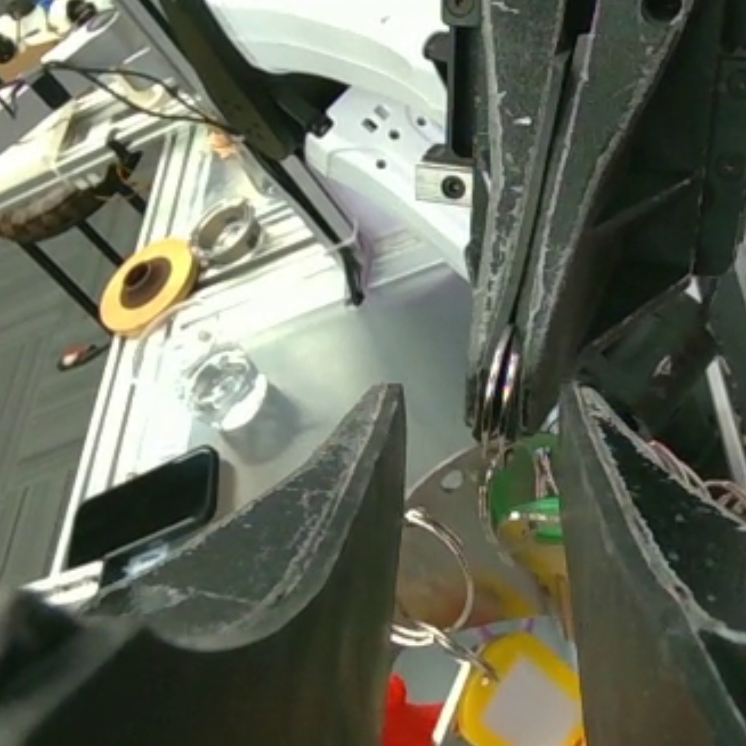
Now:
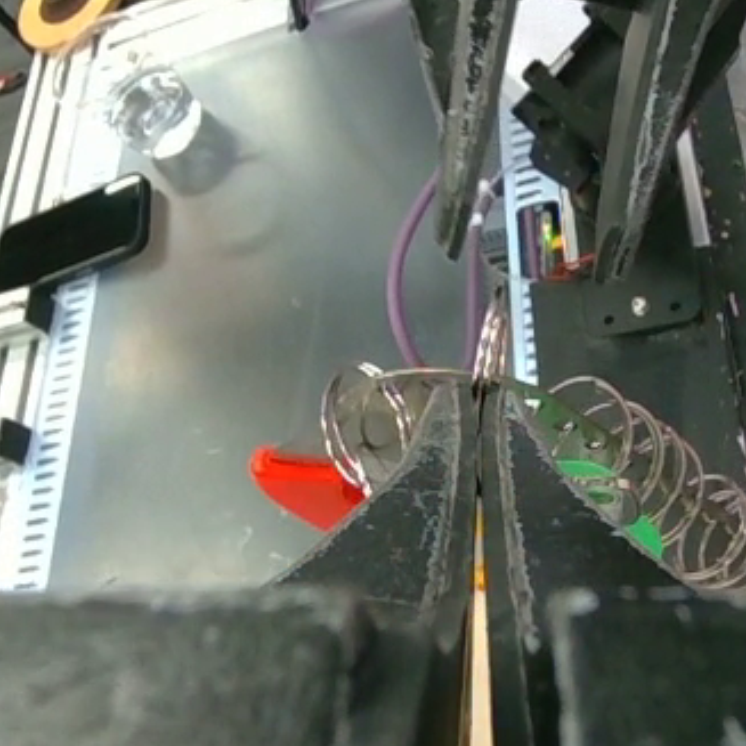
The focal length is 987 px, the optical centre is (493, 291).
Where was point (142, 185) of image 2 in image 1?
[211, 457]
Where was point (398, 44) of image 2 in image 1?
[447, 314]
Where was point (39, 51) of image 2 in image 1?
[118, 334]
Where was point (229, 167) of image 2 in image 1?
[292, 436]
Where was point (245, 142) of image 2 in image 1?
[306, 412]
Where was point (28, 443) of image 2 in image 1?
hidden
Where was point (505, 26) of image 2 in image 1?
moved
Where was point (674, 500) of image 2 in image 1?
out of view
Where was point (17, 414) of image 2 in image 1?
hidden
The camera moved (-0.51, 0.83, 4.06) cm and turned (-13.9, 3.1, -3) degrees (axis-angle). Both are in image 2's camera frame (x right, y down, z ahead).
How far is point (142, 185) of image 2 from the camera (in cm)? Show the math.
Match in image 1: (211, 457)
Lens distortion: small
Corrected for the turn = (211, 457) rotated by (13.9, -3.1, 3) degrees = (153, 200)
Disparity in y = 200 - 185 = 15 px
Pixels from centre = 200 - 291 = -91 px
Depth = (focal length * move down - pixels from centre * move ahead) / disparity = (987 * 0.83 - (-91) * 4.06) / 15 = (819.21 - (-369.46)) / 15 = 1188.67 / 15 = 79.2 cm
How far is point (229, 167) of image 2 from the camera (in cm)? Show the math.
Match in image 1: (292, 436)
Lens distortion: small
Corrected for the turn = (292, 436) rotated by (13.9, -3.1, 3) degrees = (235, 183)
Disparity in y = 183 - 167 = 16 px
Pixels from centre = 183 - 291 = -108 px
Depth = (focal length * move down - pixels from centre * move ahead) / disparity = (987 * 0.83 - (-108) * 4.06) / 16 = (819.21 - (-438.48)) / 16 = 1257.69 / 16 = 78.6 cm
